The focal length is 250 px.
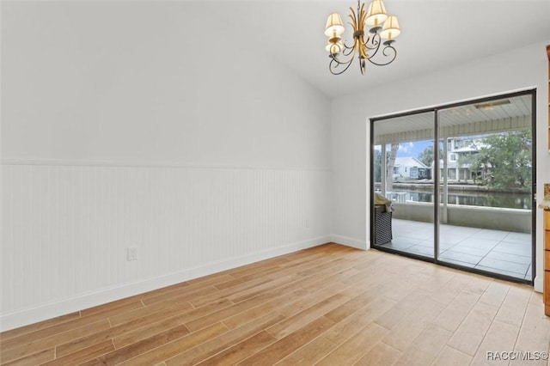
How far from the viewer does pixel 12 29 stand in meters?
2.03

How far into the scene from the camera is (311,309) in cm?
226

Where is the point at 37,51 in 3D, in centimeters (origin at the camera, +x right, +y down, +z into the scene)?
(-198, -110, 213)

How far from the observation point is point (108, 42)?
8.00 feet

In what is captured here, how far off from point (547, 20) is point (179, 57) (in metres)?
3.63

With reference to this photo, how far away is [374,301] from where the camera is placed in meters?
2.39

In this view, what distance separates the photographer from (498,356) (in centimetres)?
166

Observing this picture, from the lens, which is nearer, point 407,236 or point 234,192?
point 234,192

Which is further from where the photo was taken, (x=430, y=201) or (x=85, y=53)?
(x=430, y=201)

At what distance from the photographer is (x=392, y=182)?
416 centimetres

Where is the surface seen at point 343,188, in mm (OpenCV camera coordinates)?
(1187, 97, 4430)

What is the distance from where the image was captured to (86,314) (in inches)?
86.7

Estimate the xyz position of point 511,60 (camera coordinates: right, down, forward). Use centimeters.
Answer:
(255, -132, 275)

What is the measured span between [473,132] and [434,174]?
26.8 inches

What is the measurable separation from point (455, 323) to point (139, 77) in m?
3.64

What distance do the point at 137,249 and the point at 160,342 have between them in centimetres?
107

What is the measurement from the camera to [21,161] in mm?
2062

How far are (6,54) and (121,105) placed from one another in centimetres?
82

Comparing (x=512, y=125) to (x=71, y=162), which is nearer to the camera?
(x=71, y=162)

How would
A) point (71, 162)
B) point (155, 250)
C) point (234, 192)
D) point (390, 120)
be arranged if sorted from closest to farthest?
point (71, 162) → point (155, 250) → point (234, 192) → point (390, 120)

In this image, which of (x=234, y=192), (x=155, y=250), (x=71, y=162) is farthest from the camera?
(x=234, y=192)

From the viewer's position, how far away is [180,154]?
2.88 metres

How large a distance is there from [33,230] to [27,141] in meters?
0.74
